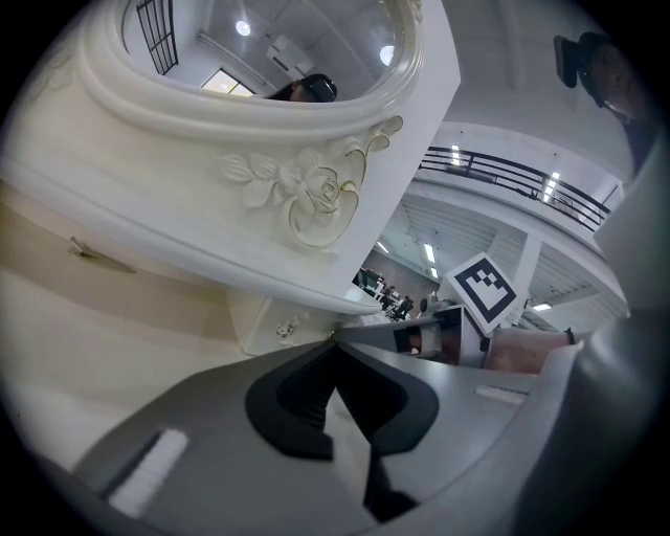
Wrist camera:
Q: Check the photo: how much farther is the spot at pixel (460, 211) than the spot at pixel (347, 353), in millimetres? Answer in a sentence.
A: The distance from the camera to the spot at pixel (460, 211) exceeds that to the spot at pixel (347, 353) by 1945 millimetres.
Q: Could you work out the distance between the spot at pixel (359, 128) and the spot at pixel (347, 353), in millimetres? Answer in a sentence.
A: The vector from the spot at pixel (359, 128) to the spot at pixel (347, 353) has a length of 288 millimetres.
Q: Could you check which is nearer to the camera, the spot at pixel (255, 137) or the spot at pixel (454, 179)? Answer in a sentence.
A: Comparing the spot at pixel (255, 137) with the spot at pixel (454, 179), the nearer to the camera is the spot at pixel (255, 137).
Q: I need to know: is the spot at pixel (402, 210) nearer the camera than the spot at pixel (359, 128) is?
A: no
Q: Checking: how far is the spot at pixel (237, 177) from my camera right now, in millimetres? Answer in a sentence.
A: The spot at pixel (237, 177) lies at roughly 147 millimetres from the camera.
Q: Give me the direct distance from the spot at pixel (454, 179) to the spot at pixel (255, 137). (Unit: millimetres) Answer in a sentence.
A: From the spot at pixel (454, 179) to the spot at pixel (255, 137) it is 2917 millimetres.
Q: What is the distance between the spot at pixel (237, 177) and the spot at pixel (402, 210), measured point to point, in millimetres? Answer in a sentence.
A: Between the spot at pixel (237, 177) and the spot at pixel (402, 210), the distance is 3904 millimetres.
